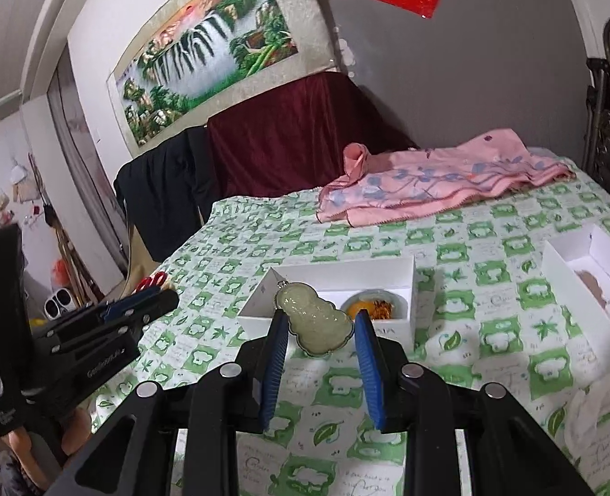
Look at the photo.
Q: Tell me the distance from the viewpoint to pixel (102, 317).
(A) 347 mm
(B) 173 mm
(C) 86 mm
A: (B)
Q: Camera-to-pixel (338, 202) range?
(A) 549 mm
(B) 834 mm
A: (A)
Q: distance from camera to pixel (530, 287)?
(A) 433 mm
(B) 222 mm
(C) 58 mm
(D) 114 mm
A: (B)
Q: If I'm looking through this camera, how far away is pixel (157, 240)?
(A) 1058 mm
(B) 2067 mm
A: (A)
